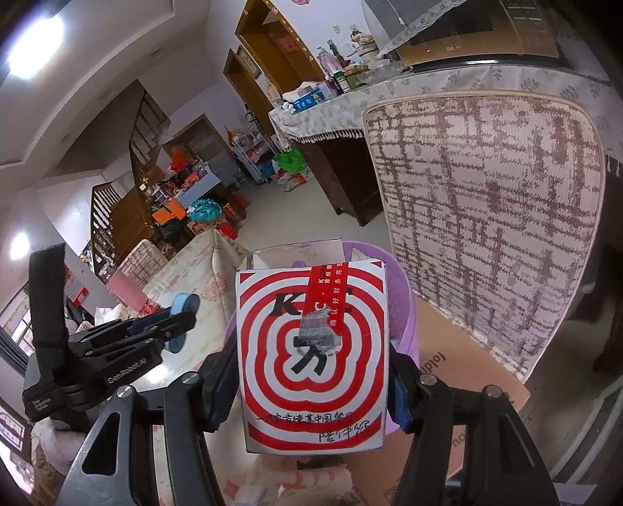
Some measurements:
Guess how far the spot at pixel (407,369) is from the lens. Roughly 8.1cm.
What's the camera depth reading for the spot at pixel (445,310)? Maybe 46.7cm.
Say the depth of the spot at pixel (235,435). Around 18.5cm.
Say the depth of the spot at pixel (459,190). Roughly 28.2cm from the viewpoint.
